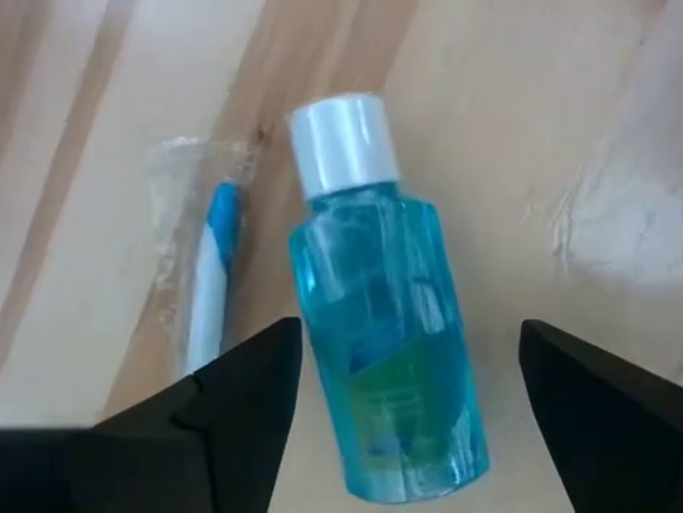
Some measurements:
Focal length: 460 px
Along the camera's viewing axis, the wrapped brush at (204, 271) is 121 mm out.
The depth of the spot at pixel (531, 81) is 107 mm.
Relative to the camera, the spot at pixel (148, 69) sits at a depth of 130 mm.
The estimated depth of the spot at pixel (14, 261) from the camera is 145 mm.
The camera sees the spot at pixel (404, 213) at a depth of 95 mm.
